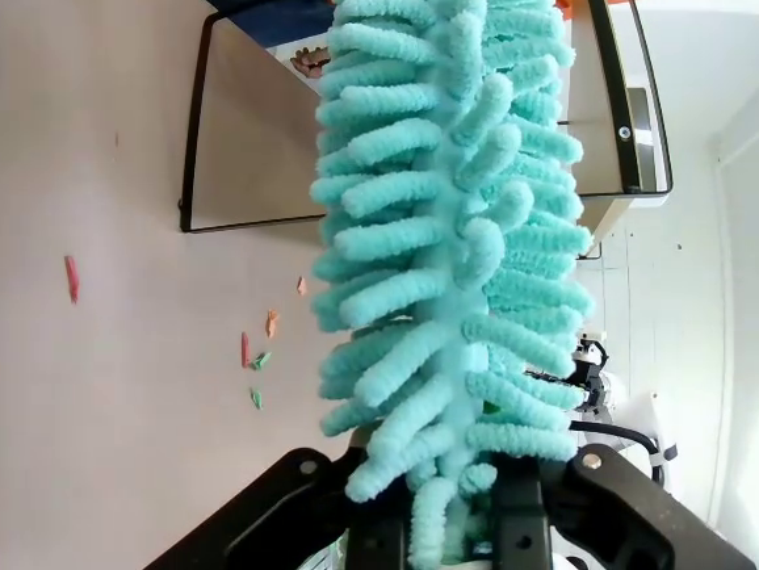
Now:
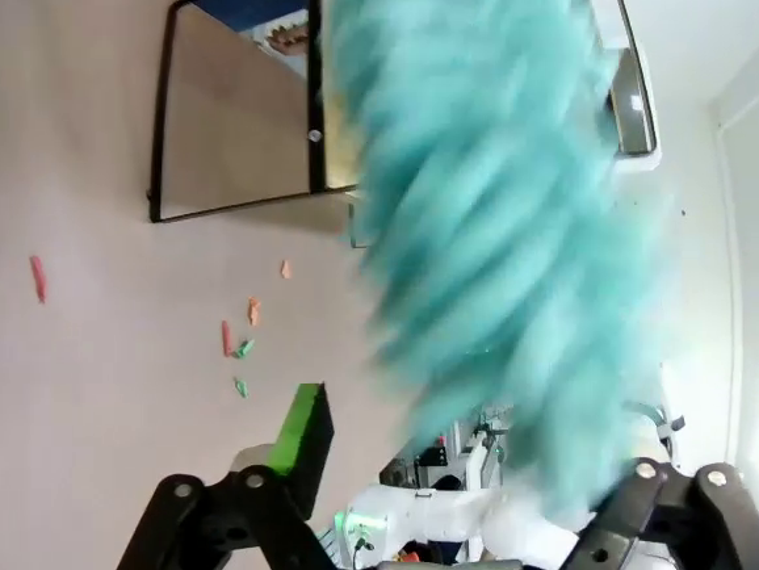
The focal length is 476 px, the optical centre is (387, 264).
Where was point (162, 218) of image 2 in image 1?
[192, 229]
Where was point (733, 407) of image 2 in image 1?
[722, 440]
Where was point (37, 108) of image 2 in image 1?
[79, 109]
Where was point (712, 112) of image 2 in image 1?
[712, 147]
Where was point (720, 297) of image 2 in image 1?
[713, 331]
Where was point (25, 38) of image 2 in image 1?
[71, 38]
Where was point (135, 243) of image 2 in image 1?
[166, 251]
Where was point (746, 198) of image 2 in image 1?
[743, 234]
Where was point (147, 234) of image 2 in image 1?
[178, 243]
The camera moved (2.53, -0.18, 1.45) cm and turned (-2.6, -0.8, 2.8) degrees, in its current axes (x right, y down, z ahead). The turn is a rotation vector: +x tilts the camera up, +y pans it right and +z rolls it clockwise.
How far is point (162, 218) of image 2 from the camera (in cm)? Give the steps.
Same point in image 1: (192, 229)
Lens distortion: too large to triangulate
Depth ≈ 35.5 cm
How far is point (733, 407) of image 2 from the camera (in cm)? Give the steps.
Same point in image 1: (722, 440)
Lens distortion: too large to triangulate
Depth ≈ 280.1 cm
